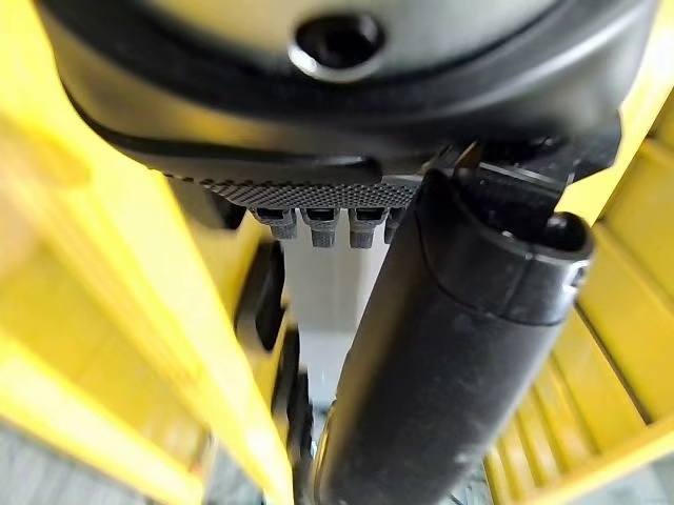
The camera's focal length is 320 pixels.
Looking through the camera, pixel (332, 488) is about 9.8 cm away.
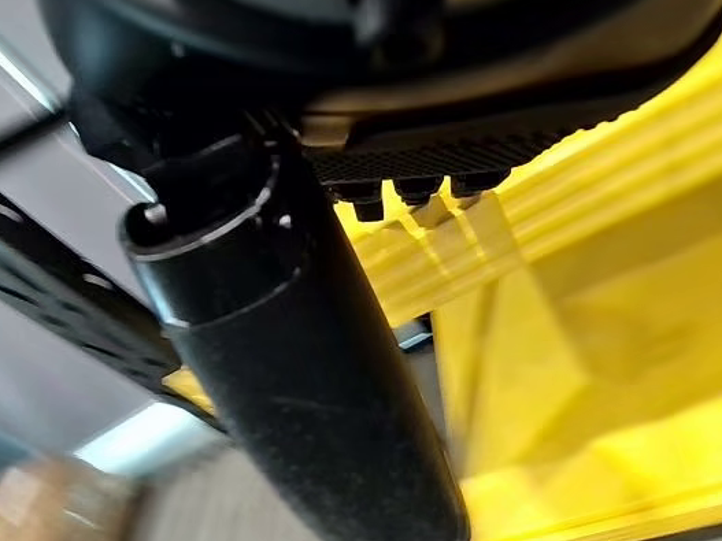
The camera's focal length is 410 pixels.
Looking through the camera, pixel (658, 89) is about 6.6 cm away.
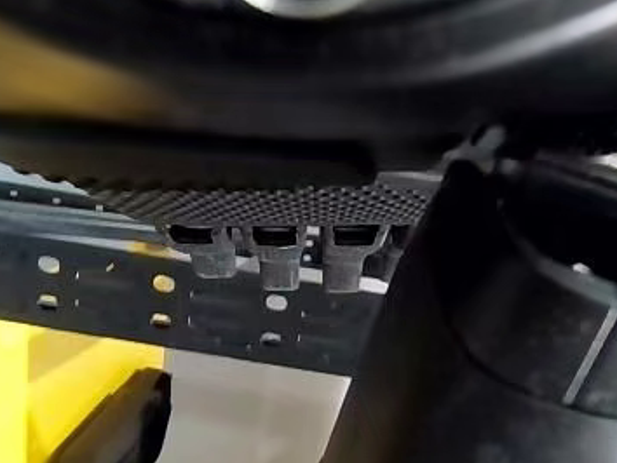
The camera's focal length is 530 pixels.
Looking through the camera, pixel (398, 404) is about 7.1 cm away.
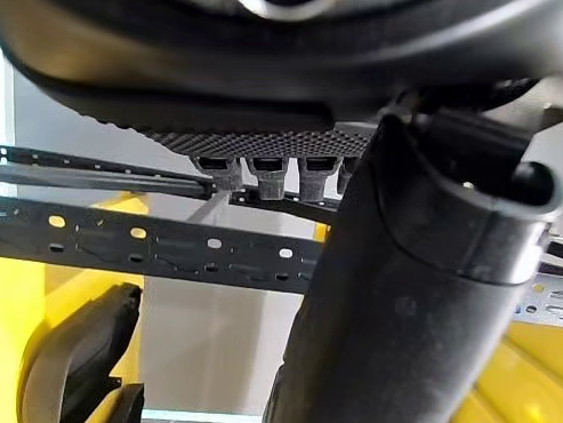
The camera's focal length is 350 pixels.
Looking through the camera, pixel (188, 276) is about 32.8 cm away.
